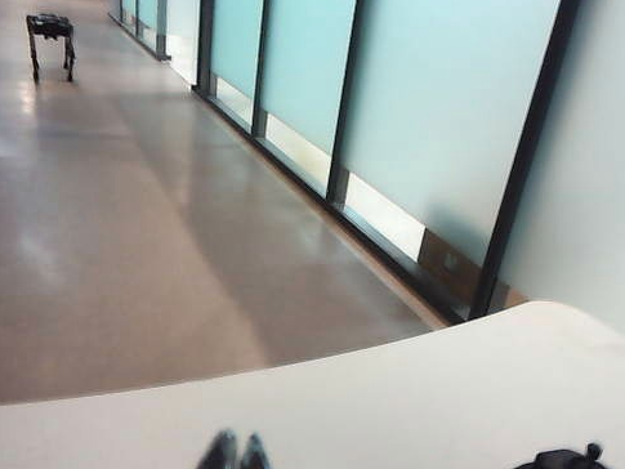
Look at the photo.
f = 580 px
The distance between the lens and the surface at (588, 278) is 1.63 m.
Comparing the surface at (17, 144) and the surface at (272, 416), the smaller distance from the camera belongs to the surface at (272, 416).
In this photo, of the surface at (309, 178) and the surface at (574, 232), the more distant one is the surface at (309, 178).
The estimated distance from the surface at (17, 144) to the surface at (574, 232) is 2.92 m.
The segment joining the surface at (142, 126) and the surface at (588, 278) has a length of 3.08 m.
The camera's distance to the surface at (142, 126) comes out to 3.90 m.
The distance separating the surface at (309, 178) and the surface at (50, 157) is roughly 1.42 m.
